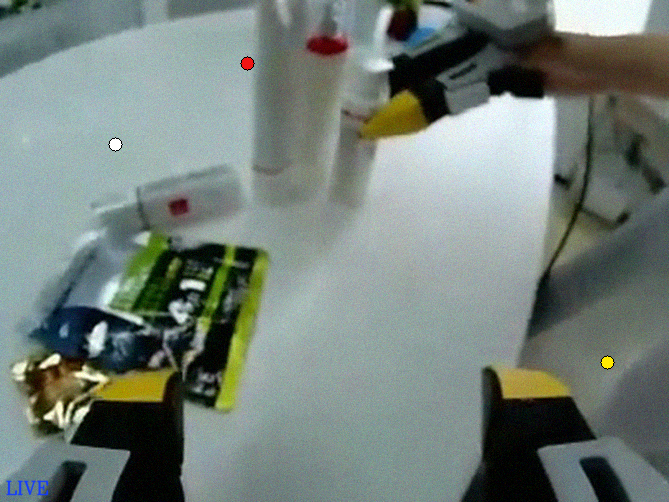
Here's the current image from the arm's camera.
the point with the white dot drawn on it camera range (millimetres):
328
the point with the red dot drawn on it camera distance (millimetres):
558
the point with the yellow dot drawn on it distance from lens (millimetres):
205
